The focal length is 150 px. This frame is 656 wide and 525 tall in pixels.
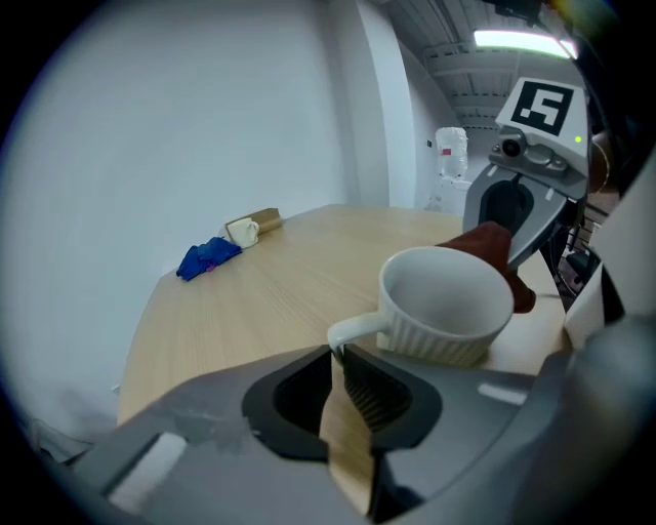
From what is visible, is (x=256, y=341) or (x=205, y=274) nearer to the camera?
(x=256, y=341)

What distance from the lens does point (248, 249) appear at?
0.49m

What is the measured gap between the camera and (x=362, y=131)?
74.9cm

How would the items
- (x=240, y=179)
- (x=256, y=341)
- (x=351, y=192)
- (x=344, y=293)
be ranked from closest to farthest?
(x=256, y=341), (x=344, y=293), (x=240, y=179), (x=351, y=192)

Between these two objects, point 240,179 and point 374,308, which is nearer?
point 374,308

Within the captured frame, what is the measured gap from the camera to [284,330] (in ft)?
0.62

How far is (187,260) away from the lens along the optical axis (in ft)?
1.33

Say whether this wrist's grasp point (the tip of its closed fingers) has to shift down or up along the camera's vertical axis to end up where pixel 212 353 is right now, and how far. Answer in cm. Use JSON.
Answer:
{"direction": "down", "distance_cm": 6.8}

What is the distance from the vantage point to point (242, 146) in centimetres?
52.0

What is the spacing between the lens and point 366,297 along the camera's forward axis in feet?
0.71

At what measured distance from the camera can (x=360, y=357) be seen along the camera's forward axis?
0.282ft

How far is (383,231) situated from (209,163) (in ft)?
2.33

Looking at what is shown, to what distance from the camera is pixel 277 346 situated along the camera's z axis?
17.1 centimetres

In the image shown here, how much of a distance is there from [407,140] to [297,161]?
762mm

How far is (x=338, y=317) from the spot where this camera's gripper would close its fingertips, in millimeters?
88

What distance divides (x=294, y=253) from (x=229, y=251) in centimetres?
24.9

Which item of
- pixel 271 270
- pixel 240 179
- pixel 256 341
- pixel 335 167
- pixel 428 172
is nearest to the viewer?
pixel 256 341

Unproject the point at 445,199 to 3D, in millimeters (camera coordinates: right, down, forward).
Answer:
(922, -516, 1005)

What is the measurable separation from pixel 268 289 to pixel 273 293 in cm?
2.0

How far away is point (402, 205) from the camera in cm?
98.6

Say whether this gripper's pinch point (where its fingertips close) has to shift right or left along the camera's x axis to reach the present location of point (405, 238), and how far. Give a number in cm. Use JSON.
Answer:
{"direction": "right", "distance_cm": 18.4}

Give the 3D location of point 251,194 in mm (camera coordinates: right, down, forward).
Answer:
(-351, -321, 630)

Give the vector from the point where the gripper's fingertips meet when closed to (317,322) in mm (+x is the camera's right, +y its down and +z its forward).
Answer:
(-23, 22, 84)

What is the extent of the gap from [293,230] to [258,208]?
0.26m

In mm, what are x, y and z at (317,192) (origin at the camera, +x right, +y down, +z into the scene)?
(-65, -410, 829)

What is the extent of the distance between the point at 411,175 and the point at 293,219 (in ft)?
3.01

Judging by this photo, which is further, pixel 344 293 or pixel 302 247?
pixel 302 247
